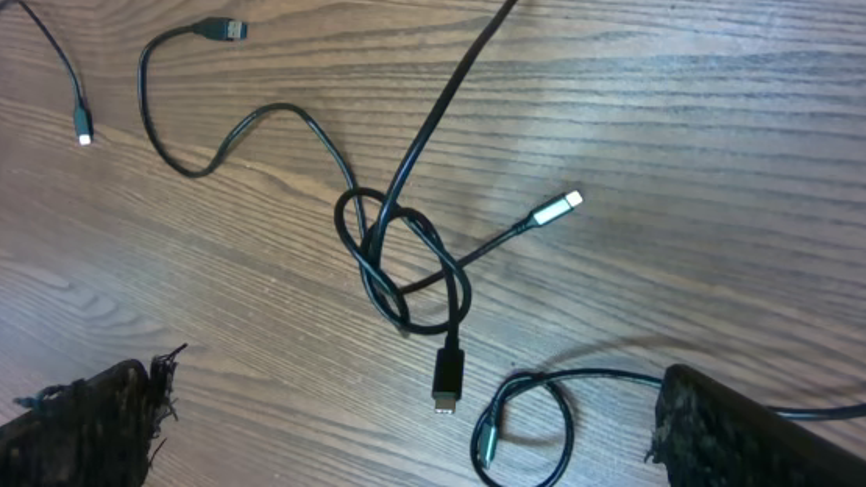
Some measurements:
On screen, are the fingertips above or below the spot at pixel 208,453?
above
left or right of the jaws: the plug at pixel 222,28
left
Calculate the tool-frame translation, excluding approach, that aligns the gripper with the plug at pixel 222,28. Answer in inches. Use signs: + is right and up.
-5.6, 1.3
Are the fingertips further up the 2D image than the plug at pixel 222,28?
no
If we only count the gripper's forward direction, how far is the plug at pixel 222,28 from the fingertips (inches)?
12.5
